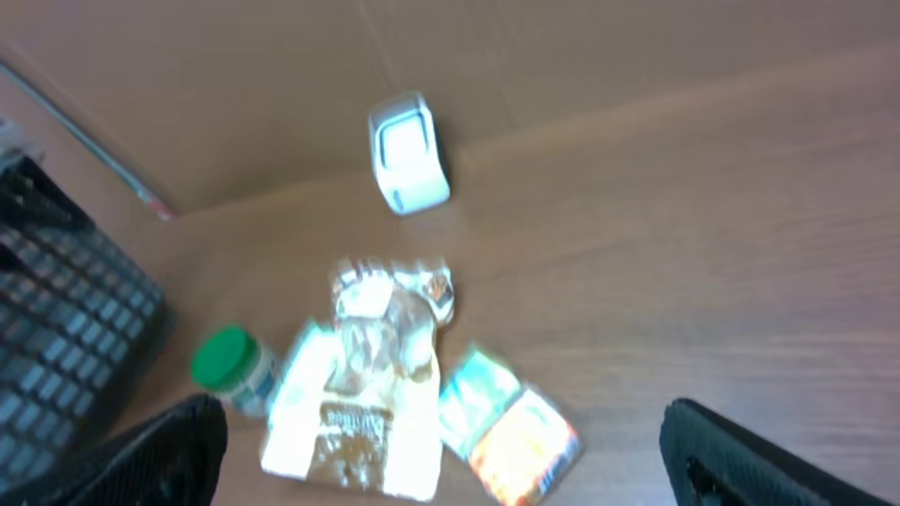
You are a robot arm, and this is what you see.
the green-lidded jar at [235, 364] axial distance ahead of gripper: 28.1 centimetres
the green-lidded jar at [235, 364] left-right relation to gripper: Left
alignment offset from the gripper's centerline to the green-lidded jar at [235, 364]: Left 20.5 centimetres, then down 21.1 centimetres
